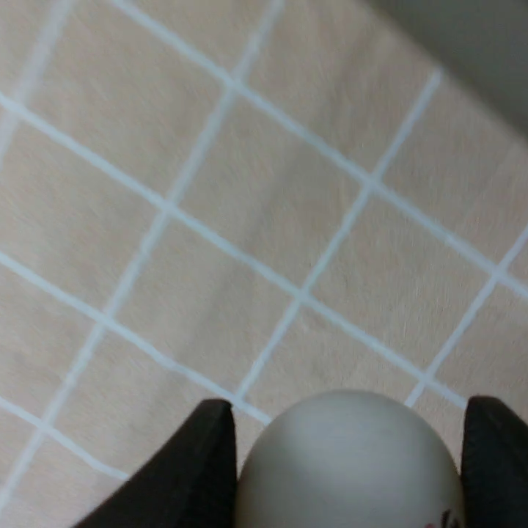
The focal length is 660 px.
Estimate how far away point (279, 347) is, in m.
0.21
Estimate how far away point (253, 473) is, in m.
0.12
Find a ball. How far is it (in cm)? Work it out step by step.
Pixel: (348, 466)
Edge pixels: (246, 459), (451, 459)
Apparent span = 451 - 246 = 205 px
Real span: about 3.6 cm
Depth = focal length * real span / apparent span = 660 * 3.6 / 205 = 11.6 cm
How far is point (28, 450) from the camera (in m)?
0.21
